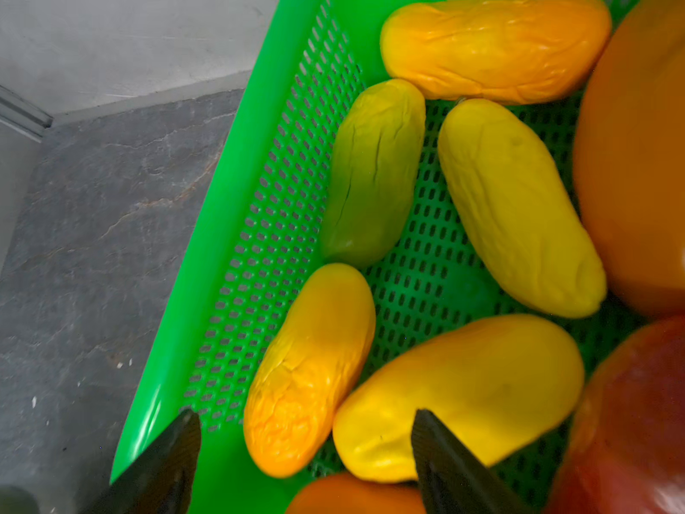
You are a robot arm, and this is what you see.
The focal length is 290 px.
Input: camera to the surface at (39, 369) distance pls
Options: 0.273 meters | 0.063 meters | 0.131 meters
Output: 0.273 meters
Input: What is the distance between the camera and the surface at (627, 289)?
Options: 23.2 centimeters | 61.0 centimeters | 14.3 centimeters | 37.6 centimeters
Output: 14.3 centimeters
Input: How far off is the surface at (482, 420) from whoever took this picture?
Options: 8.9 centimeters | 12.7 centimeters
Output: 12.7 centimeters
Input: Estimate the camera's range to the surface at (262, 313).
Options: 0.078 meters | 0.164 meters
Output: 0.164 meters
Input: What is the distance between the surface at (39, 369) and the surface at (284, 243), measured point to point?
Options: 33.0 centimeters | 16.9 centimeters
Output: 33.0 centimeters
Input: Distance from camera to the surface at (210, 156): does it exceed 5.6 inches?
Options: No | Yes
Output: Yes
